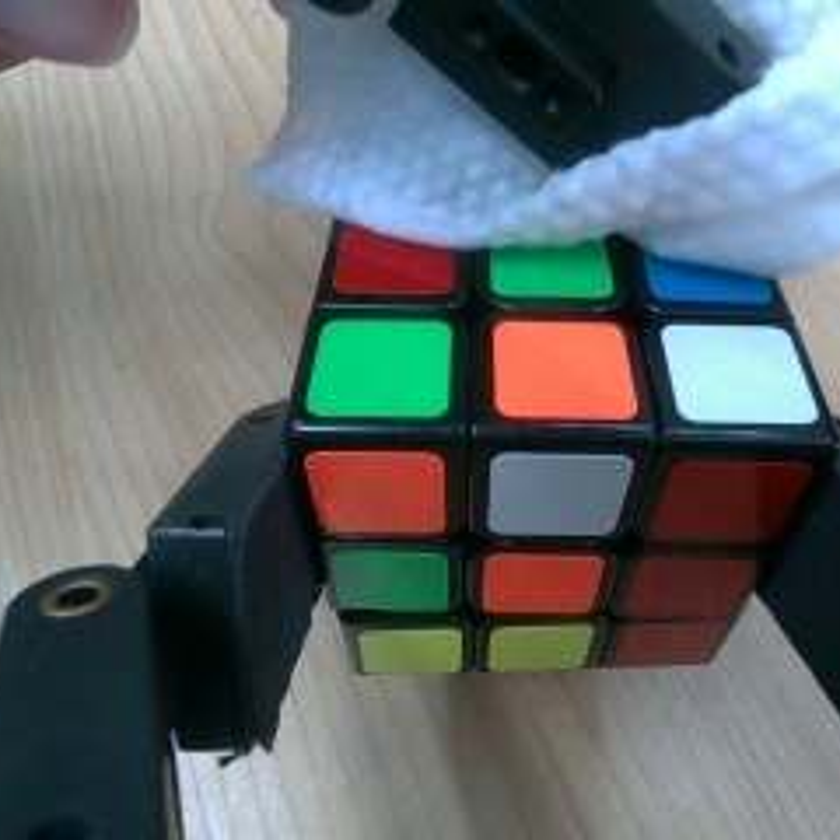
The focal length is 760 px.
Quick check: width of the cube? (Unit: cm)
4.9 cm
